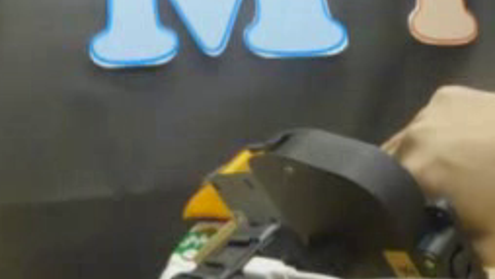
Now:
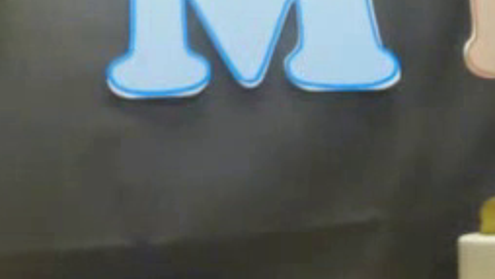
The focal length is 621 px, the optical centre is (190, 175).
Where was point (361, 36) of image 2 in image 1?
[313, 9]
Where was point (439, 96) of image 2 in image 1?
[386, 60]
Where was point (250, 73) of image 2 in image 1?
[214, 43]
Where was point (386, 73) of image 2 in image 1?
[336, 41]
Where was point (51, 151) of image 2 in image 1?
[42, 116]
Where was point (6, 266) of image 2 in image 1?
[6, 217]
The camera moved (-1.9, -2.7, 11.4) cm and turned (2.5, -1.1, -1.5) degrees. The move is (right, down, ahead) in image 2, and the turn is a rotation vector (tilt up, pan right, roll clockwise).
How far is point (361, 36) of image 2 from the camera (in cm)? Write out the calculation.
In image 1: (313, 9)
Lens distortion: too large to triangulate
Estimated depth ≈ 79.2 cm
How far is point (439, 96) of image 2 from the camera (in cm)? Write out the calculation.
In image 1: (386, 60)
Lens distortion: too large to triangulate
Estimated depth ≈ 80.7 cm
